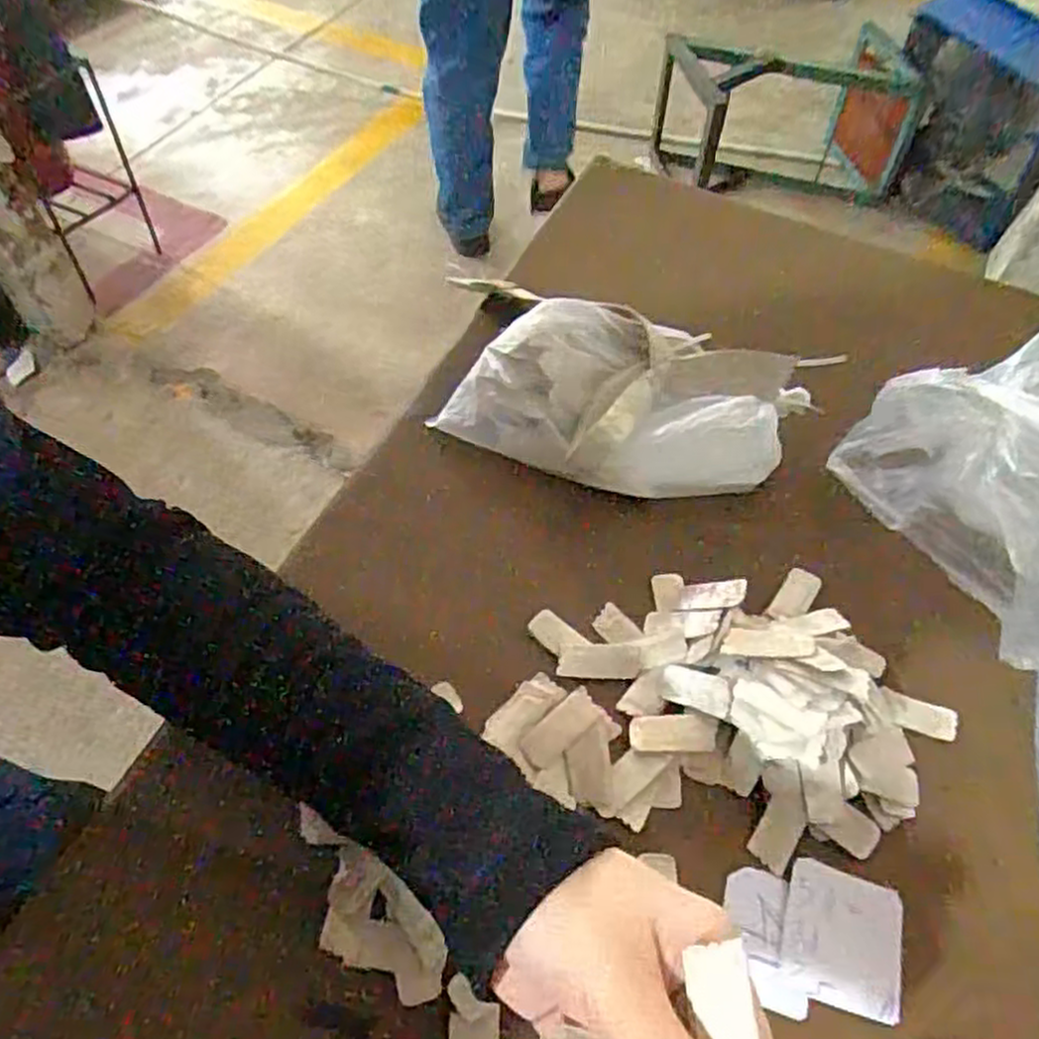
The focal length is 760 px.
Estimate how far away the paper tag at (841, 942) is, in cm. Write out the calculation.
Opposite edges: (798, 859), (895, 1025)
True span ≈ 8.4 cm
Span in the image = √((895 - 798)² + (1025 - 859)²) = 192 px
Depth = focal length × true span / span in the image = 760 × 8.4 / 192 = 33.2 cm
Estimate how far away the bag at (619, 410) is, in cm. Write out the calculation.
Opposite edges: (468, 370), (781, 461)
True span ≈ 20.1 cm
Span in the image = √((781 - 468)² + (461 - 370)²) = 326 px
Depth = focal length × true span / span in the image = 760 × 20.1 / 326 = 46.9 cm
